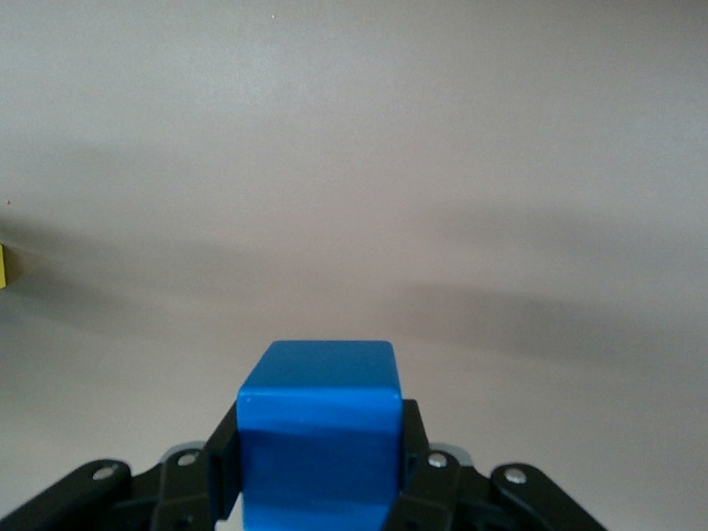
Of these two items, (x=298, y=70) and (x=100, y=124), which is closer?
(x=298, y=70)

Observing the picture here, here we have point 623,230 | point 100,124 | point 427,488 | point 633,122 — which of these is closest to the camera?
point 427,488

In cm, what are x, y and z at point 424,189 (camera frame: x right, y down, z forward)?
(5.9, -6.8, 37.5)

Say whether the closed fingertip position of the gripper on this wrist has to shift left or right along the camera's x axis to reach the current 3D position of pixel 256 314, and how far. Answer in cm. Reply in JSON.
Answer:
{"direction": "left", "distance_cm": 9.1}

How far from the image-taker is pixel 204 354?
456 millimetres

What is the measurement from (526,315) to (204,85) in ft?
1.170

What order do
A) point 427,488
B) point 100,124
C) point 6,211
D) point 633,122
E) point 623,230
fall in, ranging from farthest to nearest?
point 6,211 → point 100,124 → point 623,230 → point 633,122 → point 427,488

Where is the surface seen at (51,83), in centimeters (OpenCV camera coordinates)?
(-28.4, -17.1, 39.4)

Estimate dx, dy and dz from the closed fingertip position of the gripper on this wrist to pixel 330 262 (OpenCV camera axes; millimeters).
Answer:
(-14, -64, 242)

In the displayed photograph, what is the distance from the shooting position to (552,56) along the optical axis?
0.332 m

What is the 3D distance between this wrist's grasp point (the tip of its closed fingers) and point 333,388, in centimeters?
4.1

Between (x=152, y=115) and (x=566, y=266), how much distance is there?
1.307ft

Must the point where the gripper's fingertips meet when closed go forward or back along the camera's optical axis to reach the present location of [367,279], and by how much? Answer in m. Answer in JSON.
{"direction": "forward", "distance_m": 0.242}

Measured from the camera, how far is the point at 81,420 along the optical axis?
1.663 feet

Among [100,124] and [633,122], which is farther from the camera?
[100,124]

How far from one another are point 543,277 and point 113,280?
0.427 metres

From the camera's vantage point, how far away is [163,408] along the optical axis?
48.4 centimetres

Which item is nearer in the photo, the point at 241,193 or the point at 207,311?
the point at 241,193

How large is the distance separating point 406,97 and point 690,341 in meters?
0.333

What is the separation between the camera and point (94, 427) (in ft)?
1.665

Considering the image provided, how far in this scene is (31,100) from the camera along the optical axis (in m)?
0.401

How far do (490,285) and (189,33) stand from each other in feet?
1.131

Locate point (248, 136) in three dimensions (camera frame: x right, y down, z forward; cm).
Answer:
(-9.7, -11.7, 38.3)

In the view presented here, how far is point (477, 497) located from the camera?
105 mm

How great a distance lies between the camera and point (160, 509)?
0.290ft

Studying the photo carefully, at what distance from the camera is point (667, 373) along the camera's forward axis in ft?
1.286

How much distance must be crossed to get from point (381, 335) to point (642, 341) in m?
0.239
